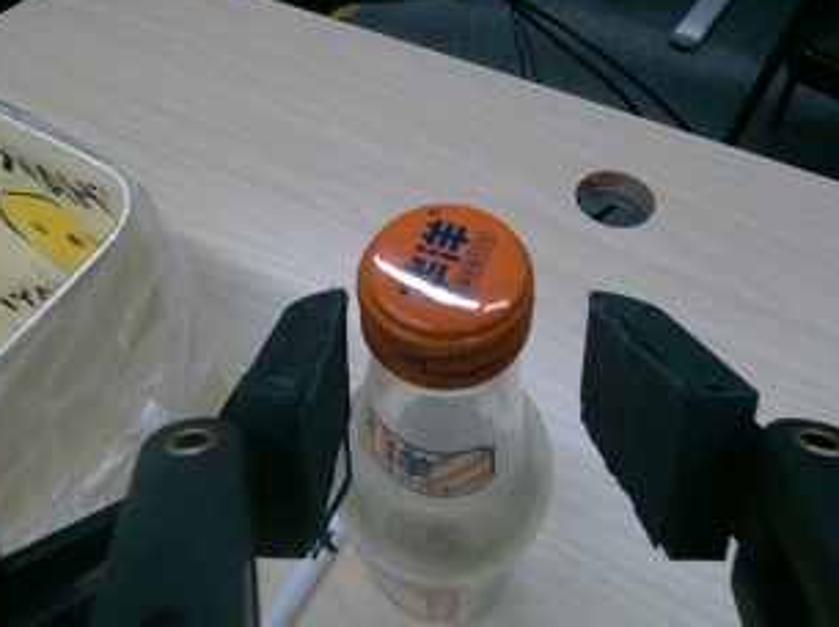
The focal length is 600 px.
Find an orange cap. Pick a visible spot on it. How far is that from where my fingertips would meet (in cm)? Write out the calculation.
Where the fingertips would meet: pixel (461, 331), depth ~ 11.2 cm
Orange cap: pixel (460, 287), depth ~ 8.6 cm
Forward = object depth - fingertip depth = 8.6 - 11.2 = -2.6 cm
Right of the fingertips ~ -0.2 cm
Down from the fingertips ~ -0.8 cm
Distance = sqrt(forward**2 + right**2 + down**2) = sqrt((-2.6)**2 + (-0.2)**2 + (-0.8)**2) = 2.7 cm
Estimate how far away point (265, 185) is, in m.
0.39
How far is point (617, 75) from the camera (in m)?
1.41
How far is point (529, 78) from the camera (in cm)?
141.8
